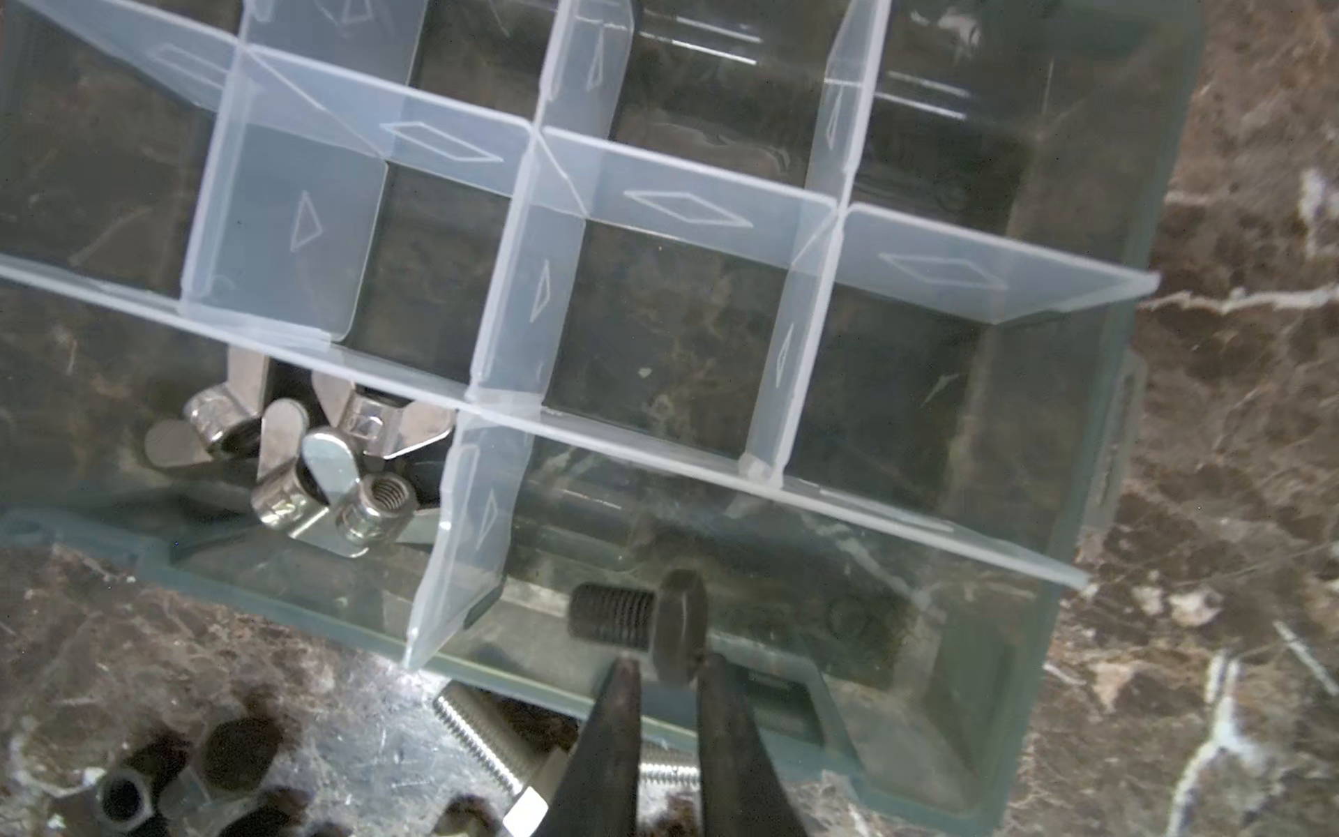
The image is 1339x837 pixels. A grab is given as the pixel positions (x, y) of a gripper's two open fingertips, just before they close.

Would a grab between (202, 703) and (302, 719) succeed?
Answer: No

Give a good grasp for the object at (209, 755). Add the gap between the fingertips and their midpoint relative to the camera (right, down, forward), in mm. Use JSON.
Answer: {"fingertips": [[198, 689], [291, 810]], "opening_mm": 52, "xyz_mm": [-150, 111, 167]}

